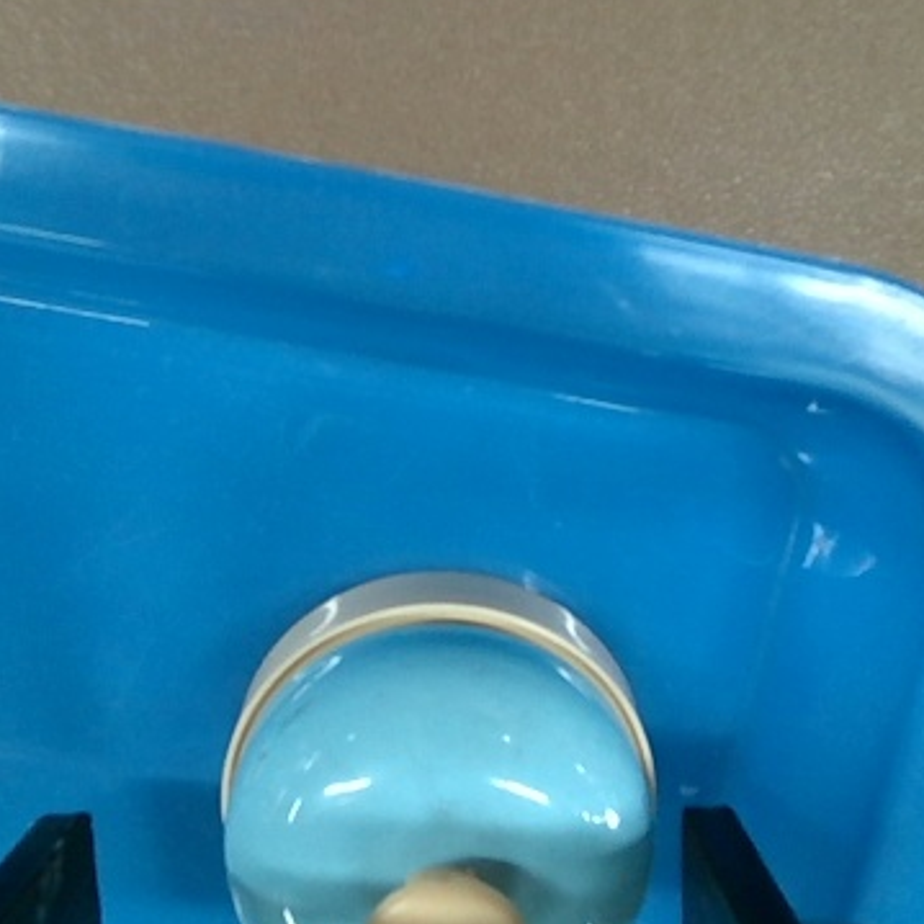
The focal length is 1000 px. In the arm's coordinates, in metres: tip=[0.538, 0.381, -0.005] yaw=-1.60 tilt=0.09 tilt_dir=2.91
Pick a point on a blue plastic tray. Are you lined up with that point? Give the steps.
Blue plastic tray: pixel (21, 410)
Spot straight below the gripper: (388, 827)
Offset right in the image ≈ -0.051 m
Offset up in the image ≈ 0.071 m
Image right, in the arm's axes = (cos(yaw), sin(yaw)) = (cos(-1.60), sin(-1.60)) = (-0.029, -1.000)
Image up, in the arm's axes = (-sin(yaw), cos(yaw)) = (1.000, -0.029)
Move = offset right × image right + offset up × image up = -0.051 × (-0.029, -1.000) + 0.071 × (1.000, -0.029) = (0.072, 0.049) m
New position = tip + move = (0.538, 0.381) + (0.072, 0.049) = (0.610, 0.430) m
Length of the move = √(0.072² + 0.049²) = 0.087 m
Lined up (within 0.02 m)? 0.087 ≥ 0.02, so no
